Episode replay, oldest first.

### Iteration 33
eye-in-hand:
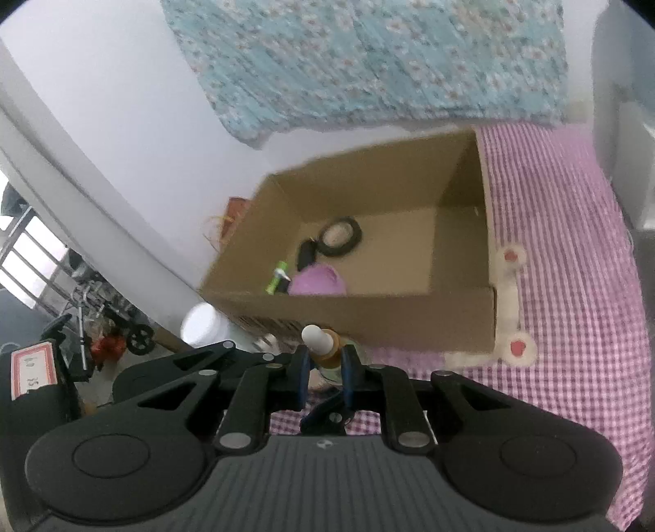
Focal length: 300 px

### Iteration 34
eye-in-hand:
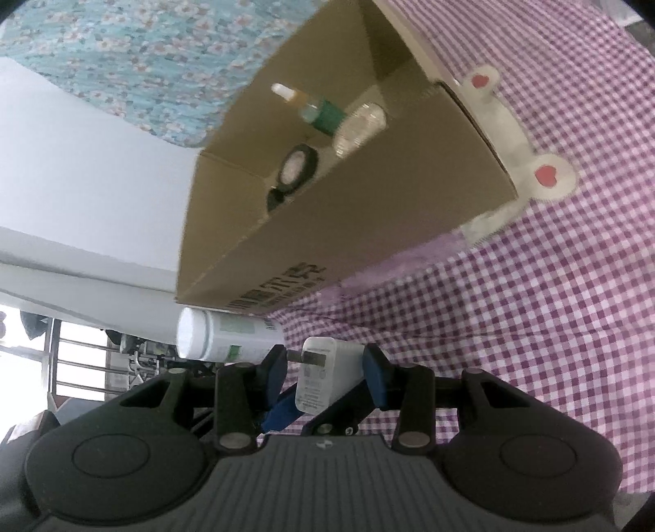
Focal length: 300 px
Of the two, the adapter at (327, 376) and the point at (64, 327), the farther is the point at (64, 327).
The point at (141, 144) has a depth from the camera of 89 cm.
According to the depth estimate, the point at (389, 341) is 22 cm from the camera.
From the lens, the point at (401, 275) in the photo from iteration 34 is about 22 cm away.
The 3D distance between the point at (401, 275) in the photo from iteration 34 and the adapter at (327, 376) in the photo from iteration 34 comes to 12 cm.
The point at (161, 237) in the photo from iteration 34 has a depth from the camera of 86 cm.
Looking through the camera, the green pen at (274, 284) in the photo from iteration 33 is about 42 cm away.
